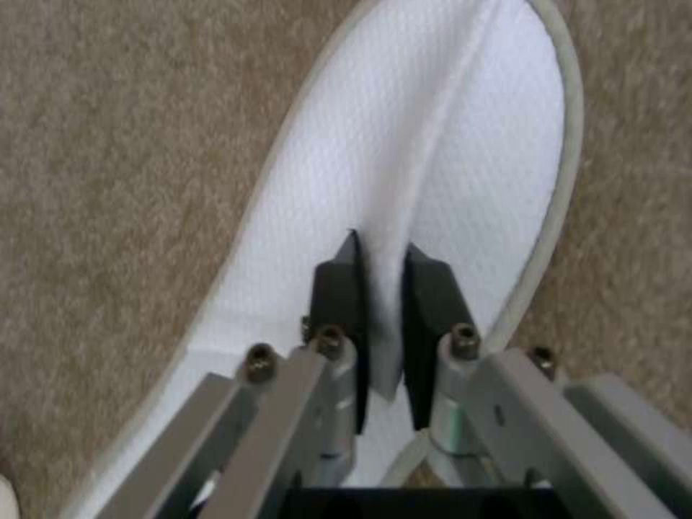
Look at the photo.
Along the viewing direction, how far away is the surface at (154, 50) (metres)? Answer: Close to 0.22 metres.
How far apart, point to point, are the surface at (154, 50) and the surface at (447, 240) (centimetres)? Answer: Estimated: 20 centimetres.
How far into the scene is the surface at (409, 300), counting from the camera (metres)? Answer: Looks like 0.11 metres.
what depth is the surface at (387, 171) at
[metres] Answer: The camera is 0.13 metres from the surface at (387, 171).
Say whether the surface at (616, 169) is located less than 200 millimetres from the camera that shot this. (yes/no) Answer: Yes.
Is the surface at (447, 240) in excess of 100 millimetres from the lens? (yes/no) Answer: Yes.
